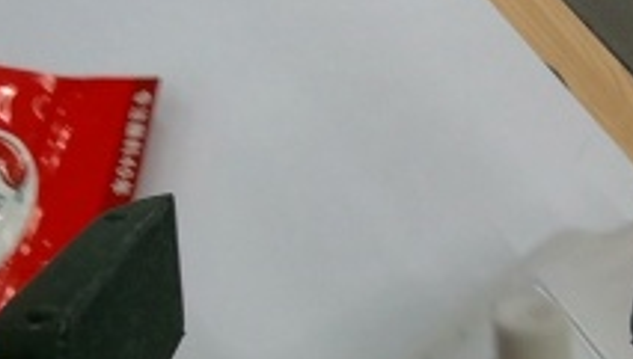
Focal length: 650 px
* **the spot at pixel (509, 164) distance from lens (inches):** 14.8
* **point-to-point distance the spot at pixel (13, 197)–the spot at pixel (438, 123) (inches):** 8.9
* **the spot at pixel (497, 134) → the spot at pixel (453, 280) length (inches):** 4.1
